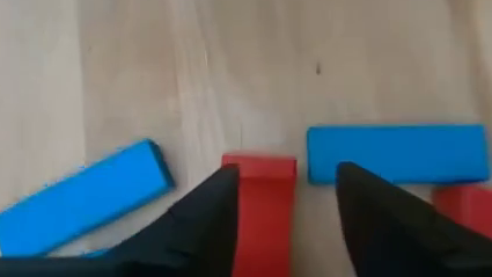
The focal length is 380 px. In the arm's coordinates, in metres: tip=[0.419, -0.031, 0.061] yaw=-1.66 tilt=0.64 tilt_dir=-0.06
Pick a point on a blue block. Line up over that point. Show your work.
Blue block: at (397, 154)
Spot straight below the gripper: (281, 200)
Error right in the picture ≈ 0.050 m
Error up in the picture ≈ 0.018 m
Picture right, in the arm's axes = (cos(yaw), sin(yaw)) = (cos(-1.66), sin(-1.66)) = (-0.089, -0.996)
Picture up, in the arm's axes = (-sin(yaw), cos(yaw)) = (0.996, -0.089)
Move = error right × picture right + error up × picture up = 0.050 × (-0.089, -0.996) + 0.018 × (0.996, -0.089) = (0.013, -0.051) m
Target = tip + move = (0.419, -0.031) + (0.013, -0.051) = (0.432, -0.082) m
Length of the move = √(0.013² + (-0.051)²) = 0.053 m
Lined up to begin with (within 0.02 m)? 0.053 ≥ 0.02, so no
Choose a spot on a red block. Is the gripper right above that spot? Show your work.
Red block: at (259, 227)
Spot straight below the gripper: (281, 200)
Error right in the picture ≈ -0.009 m
Error up in the picture ≈ -0.011 m
Picture right, in the arm's axes = (cos(yaw), sin(yaw)) = (cos(-1.66), sin(-1.66)) = (-0.089, -0.996)
Picture up, in the arm's axes = (-sin(yaw), cos(yaw)) = (0.996, -0.089)
Move = error right × picture right + error up × picture up = -0.009 × (-0.089, -0.996) + (-0.011) × (0.996, -0.089) = (-0.010, 0.010) m
Target = tip + move = (0.419, -0.031) + (-0.010, 0.010) = (0.409, -0.021) m
Length of the move = √((-0.010)² + 0.010²) = 0.014 m
Lined up (within 0.02 m)? 0.014 < 0.02, so yes
